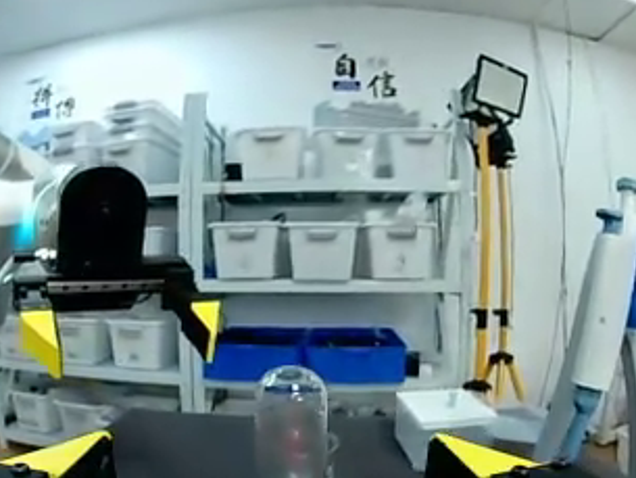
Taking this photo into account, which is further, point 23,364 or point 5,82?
point 5,82

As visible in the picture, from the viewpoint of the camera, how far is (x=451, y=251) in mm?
2107

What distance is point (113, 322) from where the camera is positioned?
71.88 inches

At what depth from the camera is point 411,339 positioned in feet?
7.536

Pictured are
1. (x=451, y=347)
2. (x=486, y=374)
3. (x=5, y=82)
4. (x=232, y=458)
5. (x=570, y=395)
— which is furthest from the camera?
(x=5, y=82)

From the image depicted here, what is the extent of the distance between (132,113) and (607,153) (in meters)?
2.807

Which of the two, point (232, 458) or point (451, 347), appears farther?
point (451, 347)

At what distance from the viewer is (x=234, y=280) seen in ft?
5.871

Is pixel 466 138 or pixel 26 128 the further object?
pixel 26 128

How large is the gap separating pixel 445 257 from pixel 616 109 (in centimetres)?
176.9

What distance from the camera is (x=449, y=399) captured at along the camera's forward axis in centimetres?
53.1

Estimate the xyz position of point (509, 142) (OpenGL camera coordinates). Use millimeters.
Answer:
(875, 449, -1841)

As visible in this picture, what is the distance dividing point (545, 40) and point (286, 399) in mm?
3144

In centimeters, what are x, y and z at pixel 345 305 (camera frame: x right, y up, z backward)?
(14.6, -35.2, -232.3)

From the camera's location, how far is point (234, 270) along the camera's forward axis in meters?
1.789

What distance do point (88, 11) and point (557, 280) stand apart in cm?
330.2

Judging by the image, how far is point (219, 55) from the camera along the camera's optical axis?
8.092 ft

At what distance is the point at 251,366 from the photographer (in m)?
1.727

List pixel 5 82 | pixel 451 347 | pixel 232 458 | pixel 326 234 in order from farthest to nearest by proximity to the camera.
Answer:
1. pixel 5 82
2. pixel 451 347
3. pixel 326 234
4. pixel 232 458

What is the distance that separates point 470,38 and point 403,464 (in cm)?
264.5

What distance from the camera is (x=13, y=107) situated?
8.108 feet

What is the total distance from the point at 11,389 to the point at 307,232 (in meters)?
1.929

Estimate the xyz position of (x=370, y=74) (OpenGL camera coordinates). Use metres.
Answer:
(0.315, 0.962, -2.436)
